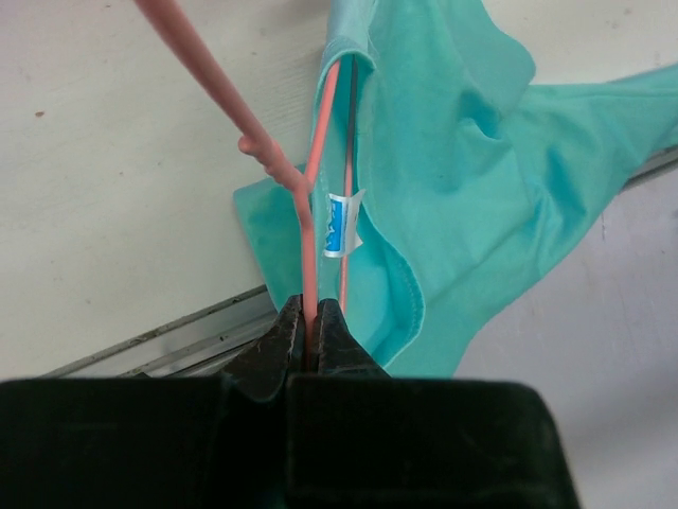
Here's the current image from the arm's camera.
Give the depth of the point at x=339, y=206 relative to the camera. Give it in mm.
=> around 163 mm
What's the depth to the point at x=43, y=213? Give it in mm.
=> around 357 mm
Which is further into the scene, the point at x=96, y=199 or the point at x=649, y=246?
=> the point at x=649, y=246
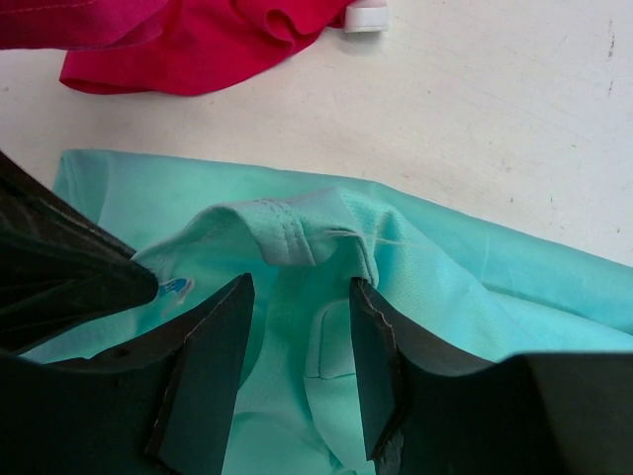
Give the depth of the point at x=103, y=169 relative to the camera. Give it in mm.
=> around 238 mm
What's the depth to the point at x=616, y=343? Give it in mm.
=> around 248 mm
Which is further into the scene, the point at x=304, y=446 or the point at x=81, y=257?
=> the point at x=304, y=446
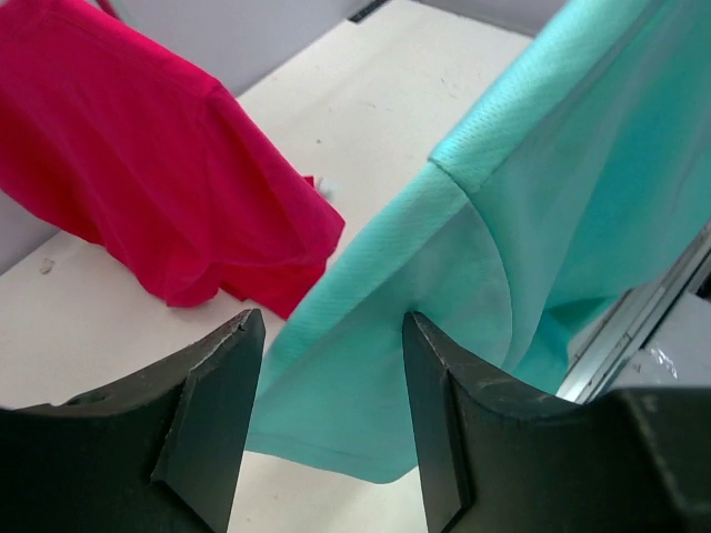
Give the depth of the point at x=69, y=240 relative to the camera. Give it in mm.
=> around 697 mm
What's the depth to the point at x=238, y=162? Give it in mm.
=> around 355 mm
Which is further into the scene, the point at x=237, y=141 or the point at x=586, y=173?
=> the point at x=237, y=141
